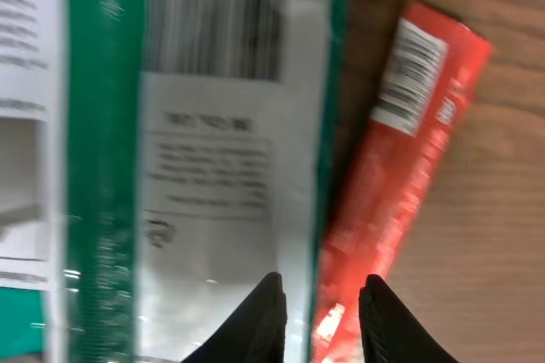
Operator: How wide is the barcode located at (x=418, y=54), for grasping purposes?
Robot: 1.6cm
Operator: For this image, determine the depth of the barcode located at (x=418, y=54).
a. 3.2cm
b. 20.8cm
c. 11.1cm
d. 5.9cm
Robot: c
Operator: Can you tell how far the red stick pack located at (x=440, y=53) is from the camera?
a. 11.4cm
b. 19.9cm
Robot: a
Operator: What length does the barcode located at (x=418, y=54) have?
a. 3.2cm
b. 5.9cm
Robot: a
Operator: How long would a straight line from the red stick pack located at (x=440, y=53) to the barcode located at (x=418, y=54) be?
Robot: 0.8cm
